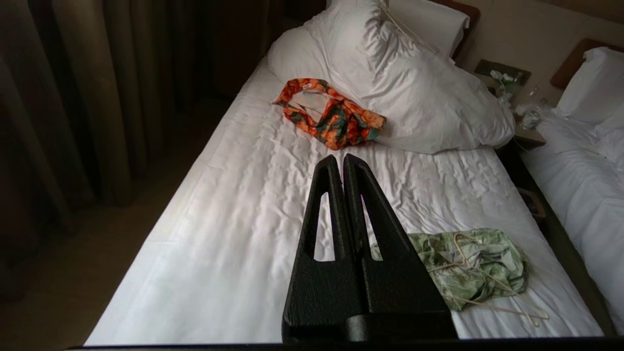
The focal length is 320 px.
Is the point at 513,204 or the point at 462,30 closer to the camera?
the point at 513,204

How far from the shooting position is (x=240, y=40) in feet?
6.678

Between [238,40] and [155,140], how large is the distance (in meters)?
0.880

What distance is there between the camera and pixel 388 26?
1.204 meters

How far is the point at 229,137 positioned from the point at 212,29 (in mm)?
1316

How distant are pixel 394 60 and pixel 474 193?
581 millimetres

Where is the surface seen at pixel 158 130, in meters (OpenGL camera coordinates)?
(-0.780, 0.246, -1.584)

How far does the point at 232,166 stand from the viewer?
3.141 ft

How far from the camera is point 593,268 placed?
4.400 feet

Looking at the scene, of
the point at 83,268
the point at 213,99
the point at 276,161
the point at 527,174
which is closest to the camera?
the point at 276,161

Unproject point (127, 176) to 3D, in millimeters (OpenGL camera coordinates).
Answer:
(-765, 13, -1295)

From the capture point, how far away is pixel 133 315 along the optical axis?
586 mm

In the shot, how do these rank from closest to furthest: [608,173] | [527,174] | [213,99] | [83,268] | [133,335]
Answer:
[133,335] → [83,268] → [608,173] → [527,174] → [213,99]

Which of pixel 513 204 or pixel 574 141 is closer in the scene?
pixel 513 204

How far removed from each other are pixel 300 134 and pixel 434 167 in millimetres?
531

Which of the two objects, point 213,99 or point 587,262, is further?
point 213,99

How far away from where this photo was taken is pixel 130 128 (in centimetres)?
129.4

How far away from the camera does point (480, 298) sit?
2.513 feet

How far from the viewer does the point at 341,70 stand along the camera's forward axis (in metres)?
1.266

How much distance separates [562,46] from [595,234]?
1246 millimetres

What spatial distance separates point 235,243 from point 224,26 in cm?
172.8

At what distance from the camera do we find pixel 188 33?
5.847 ft

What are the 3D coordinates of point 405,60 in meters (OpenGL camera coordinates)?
(0.361, 0.455, -1.196)
